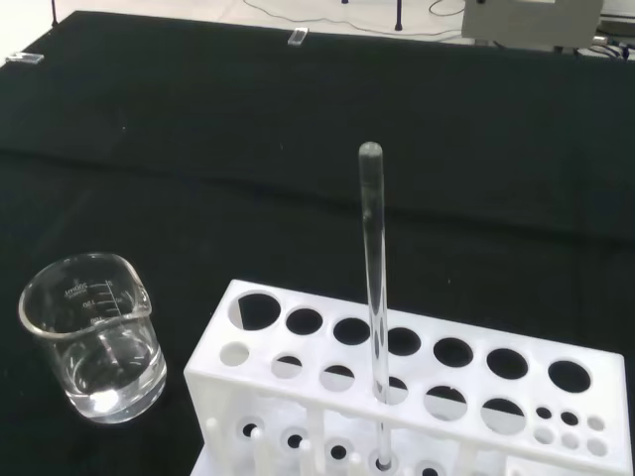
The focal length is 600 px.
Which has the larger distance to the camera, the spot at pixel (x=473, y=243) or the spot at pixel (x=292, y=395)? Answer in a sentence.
When the spot at pixel (x=473, y=243) and the spot at pixel (x=292, y=395) are compared by camera distance, the farther is the spot at pixel (x=473, y=243).
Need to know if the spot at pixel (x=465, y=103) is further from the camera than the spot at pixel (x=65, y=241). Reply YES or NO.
YES
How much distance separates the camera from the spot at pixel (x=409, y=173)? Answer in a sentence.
The image puts the spot at pixel (x=409, y=173) at a depth of 594 mm.
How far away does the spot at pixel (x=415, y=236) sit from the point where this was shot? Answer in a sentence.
The camera is separated from the spot at pixel (x=415, y=236) by 528 mm.
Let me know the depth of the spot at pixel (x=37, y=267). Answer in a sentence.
From the viewpoint of this photo, the spot at pixel (x=37, y=267) is 517 mm away.
